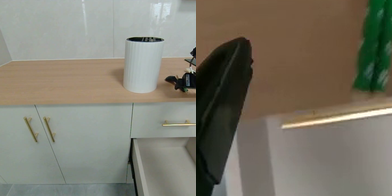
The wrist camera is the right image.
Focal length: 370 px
In camera coordinates, the surface at [215, 101] has a depth of 3.8 inches.
In camera coordinates, the green-tipped chopsticks at [385, 3] has a depth of 5.5 inches.
In camera coordinates, the surface at [308, 17] has a depth of 6.2 inches.
In camera coordinates, the surface at [202, 48] has a depth of 6.5 inches.
In camera coordinates, the surface at [349, 6] has a depth of 6.0 inches.
In camera coordinates, the surface at [244, 35] has a depth of 6.3 inches.
